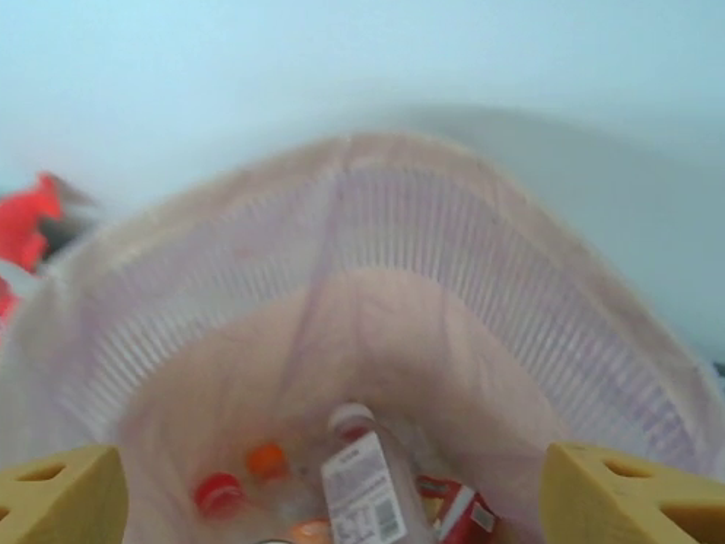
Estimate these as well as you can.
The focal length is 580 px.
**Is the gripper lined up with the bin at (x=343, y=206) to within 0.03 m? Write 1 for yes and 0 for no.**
0

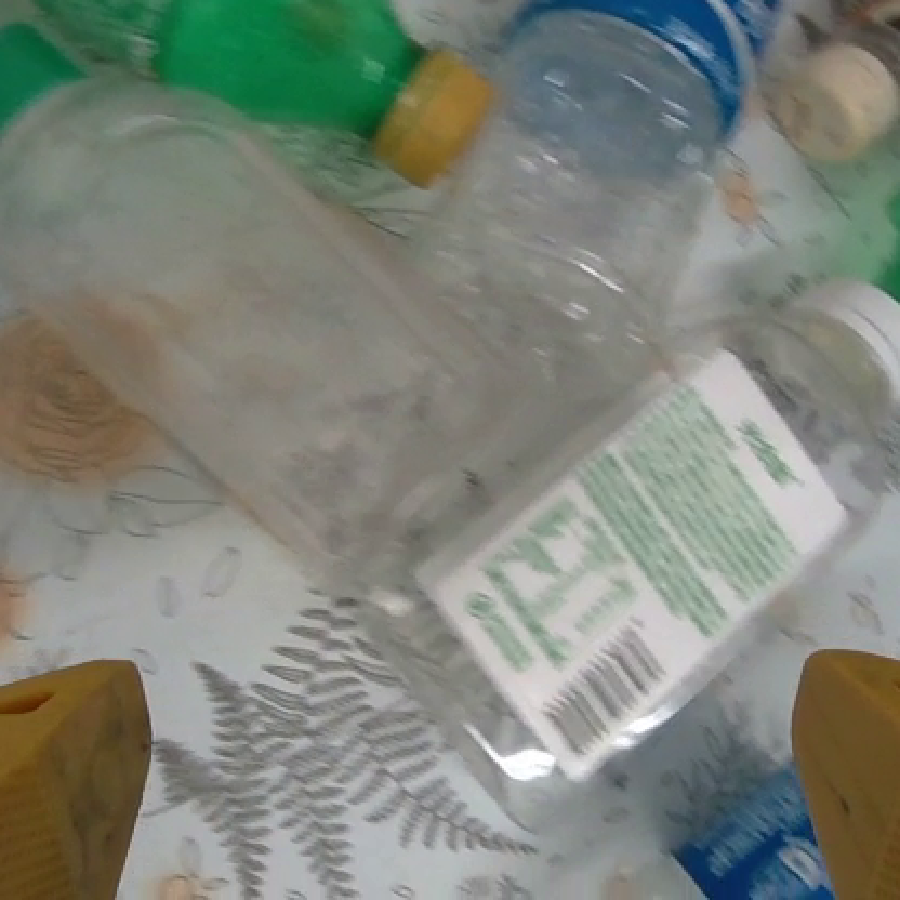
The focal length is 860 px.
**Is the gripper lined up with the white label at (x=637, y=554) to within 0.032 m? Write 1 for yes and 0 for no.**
0

